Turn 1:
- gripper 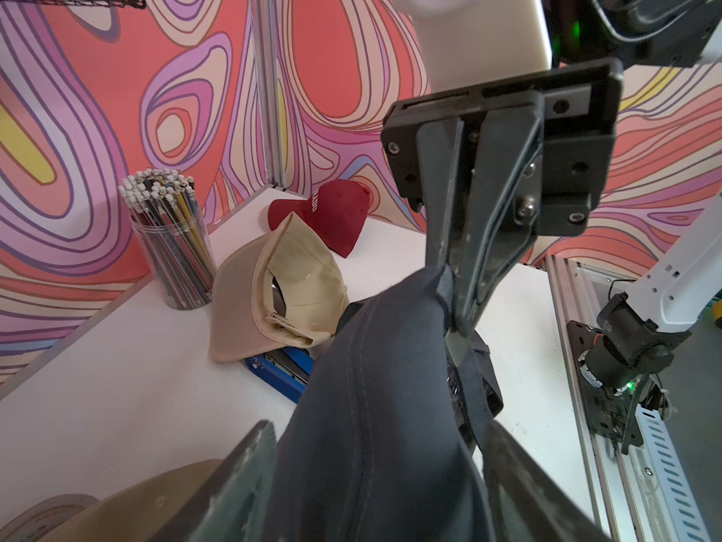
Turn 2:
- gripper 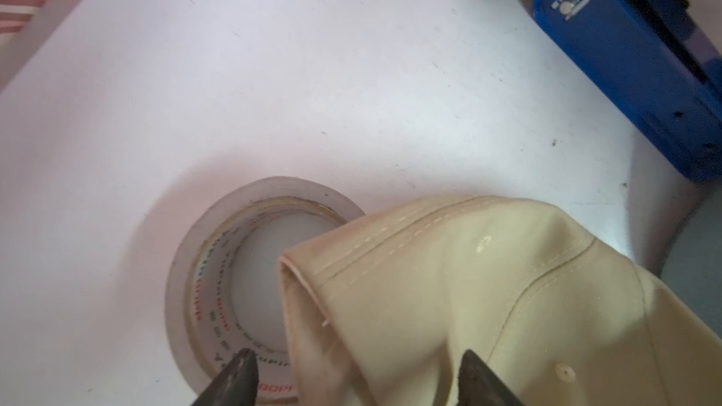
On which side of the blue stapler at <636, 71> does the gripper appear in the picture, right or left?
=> left
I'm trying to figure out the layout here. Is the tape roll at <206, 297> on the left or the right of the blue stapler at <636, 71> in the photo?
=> left
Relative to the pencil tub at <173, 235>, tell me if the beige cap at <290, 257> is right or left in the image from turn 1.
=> right
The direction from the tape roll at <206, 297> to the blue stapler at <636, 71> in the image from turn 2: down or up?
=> up
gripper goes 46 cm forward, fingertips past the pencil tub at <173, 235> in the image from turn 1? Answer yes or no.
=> yes
